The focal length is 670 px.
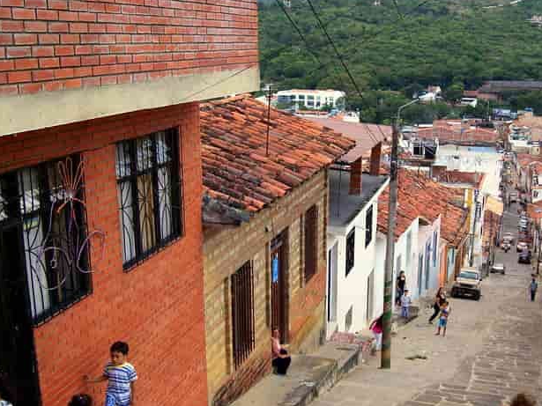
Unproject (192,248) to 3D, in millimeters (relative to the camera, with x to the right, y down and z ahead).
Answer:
(-944, 558, 8187)

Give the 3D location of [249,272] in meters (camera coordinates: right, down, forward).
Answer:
(-0.31, 1.05, 10.06)

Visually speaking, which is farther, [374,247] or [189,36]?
[374,247]

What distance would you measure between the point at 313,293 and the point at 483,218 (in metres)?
38.3

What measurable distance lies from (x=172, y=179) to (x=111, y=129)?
1.51m

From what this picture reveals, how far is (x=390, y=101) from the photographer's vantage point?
3969cm

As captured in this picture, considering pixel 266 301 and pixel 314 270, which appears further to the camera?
pixel 314 270

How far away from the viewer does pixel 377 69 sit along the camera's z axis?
41.2 m

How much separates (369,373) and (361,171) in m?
7.00

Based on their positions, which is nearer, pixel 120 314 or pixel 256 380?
pixel 120 314

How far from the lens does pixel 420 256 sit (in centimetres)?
2702

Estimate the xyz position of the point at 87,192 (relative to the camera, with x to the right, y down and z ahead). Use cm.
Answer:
(-163, -9, 613)

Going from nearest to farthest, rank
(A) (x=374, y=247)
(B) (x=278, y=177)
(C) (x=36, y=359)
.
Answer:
(C) (x=36, y=359), (B) (x=278, y=177), (A) (x=374, y=247)

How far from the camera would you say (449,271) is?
3493 centimetres

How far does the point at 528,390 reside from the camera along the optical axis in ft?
39.9

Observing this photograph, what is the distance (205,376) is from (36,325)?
11.7 ft

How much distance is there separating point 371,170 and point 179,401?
13067mm

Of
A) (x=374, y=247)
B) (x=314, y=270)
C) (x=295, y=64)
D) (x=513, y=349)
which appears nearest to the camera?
(x=314, y=270)

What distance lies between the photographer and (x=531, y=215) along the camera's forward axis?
205 feet

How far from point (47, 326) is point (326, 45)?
24352mm

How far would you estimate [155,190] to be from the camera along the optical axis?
7407 millimetres

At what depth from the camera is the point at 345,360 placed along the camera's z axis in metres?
13.3

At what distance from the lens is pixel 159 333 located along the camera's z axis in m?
7.45
